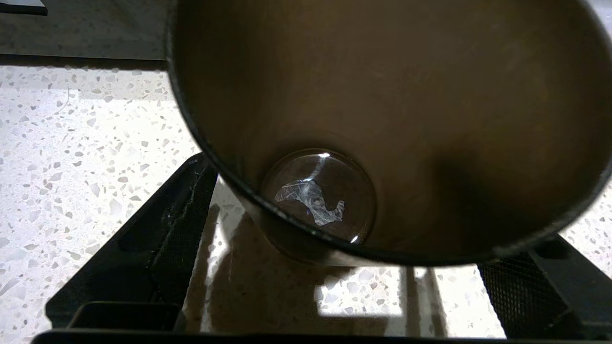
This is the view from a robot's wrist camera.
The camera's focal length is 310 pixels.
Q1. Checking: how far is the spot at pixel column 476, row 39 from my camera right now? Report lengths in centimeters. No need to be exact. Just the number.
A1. 8

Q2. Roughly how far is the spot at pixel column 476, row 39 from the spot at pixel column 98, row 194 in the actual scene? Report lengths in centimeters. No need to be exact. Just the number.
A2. 16

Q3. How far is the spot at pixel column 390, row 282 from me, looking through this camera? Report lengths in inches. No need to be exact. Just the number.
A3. 6

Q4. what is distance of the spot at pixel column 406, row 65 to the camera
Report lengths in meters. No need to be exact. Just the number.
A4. 0.10

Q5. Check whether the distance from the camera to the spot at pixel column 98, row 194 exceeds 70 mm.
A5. Yes

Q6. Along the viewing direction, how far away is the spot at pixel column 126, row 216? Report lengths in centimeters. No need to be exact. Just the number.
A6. 14

